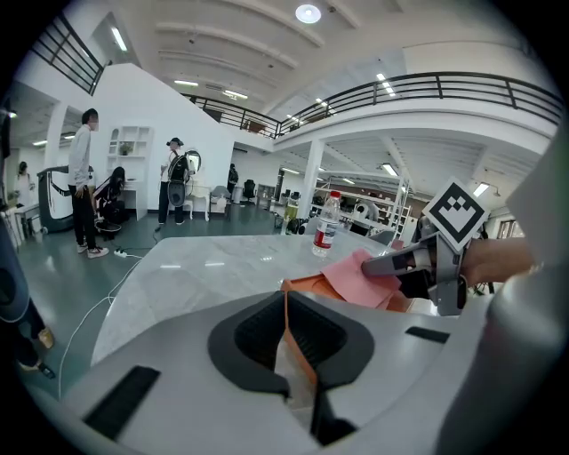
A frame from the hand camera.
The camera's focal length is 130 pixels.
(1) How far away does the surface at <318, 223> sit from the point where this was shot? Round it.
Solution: 46 cm
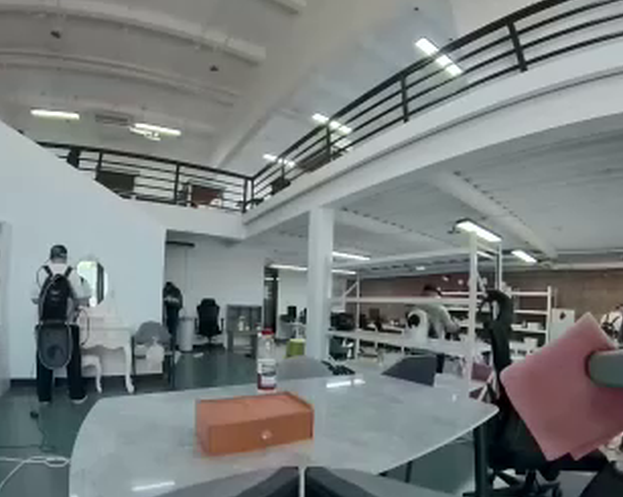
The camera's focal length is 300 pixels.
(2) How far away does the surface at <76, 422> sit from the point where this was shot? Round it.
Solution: 185 cm
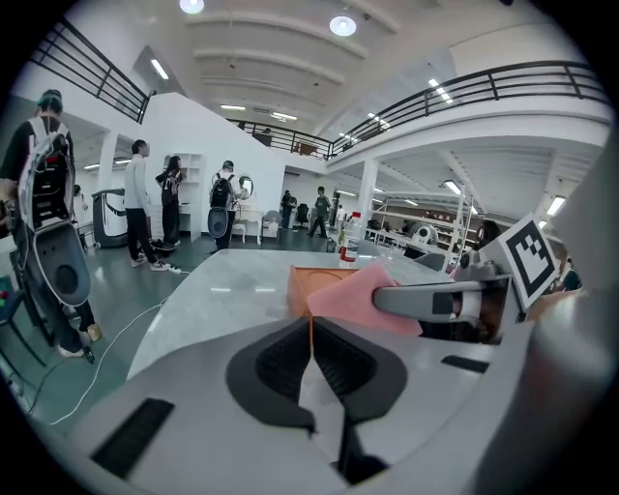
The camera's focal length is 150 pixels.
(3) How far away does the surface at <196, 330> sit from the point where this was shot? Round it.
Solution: 19 cm
